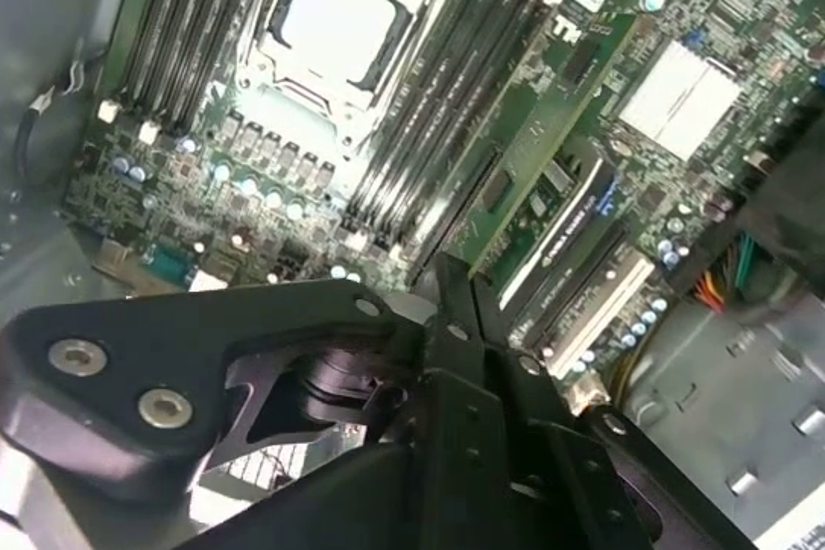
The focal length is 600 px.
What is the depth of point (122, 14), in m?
0.277
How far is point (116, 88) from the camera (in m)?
0.290
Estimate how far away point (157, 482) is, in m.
0.069
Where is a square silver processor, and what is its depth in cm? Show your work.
Location: (685, 96)
Opposite edges: (646, 77), (715, 125)
Size in the image = sqrt((715 - 646)**2 + (125 - 77)**2) = 84 px
Real size ~ 4.2 cm
Distance = focal length * real size / size in the image = 600 * 4.2 / 84 = 30.0 cm
